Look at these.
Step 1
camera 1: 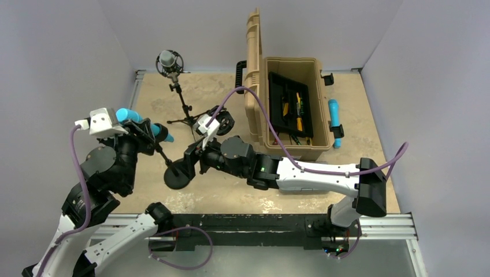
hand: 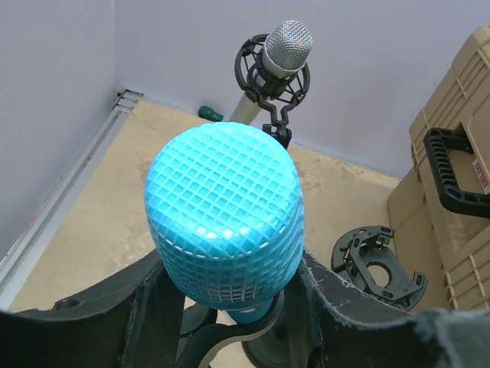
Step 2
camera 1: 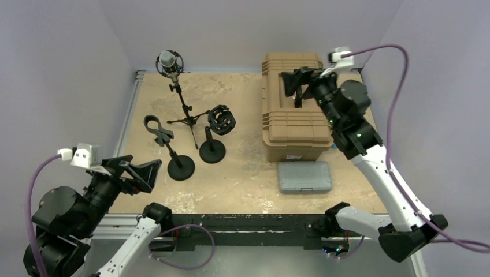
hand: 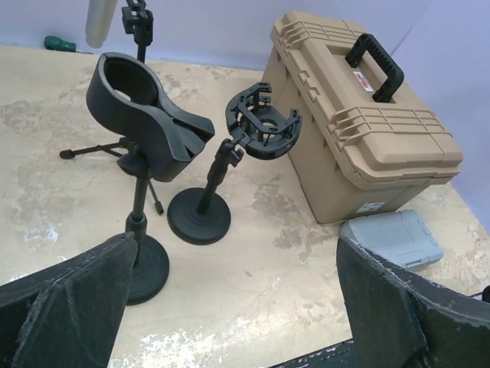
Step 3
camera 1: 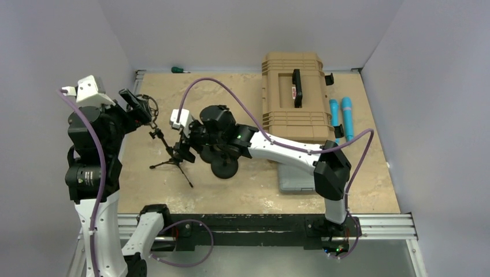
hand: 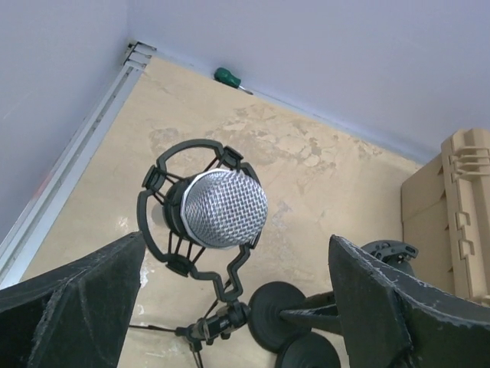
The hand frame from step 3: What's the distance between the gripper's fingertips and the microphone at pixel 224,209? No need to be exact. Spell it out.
Four centimetres
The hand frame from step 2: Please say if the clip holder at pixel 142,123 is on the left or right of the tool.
Left
